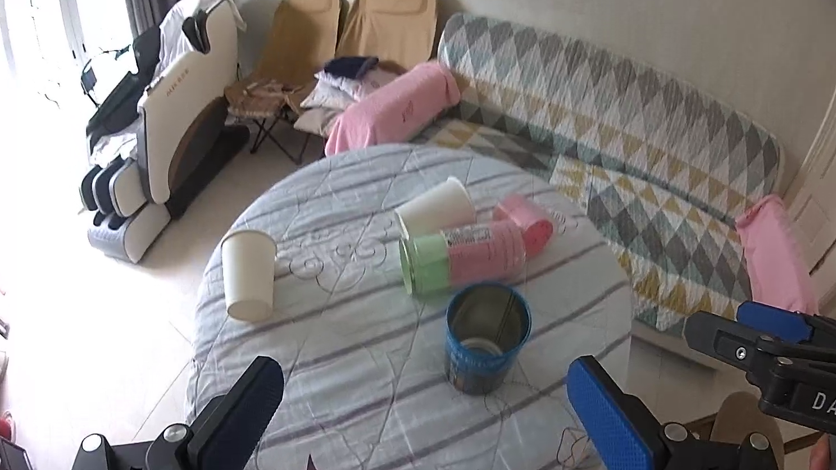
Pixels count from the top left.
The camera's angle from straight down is 44°.
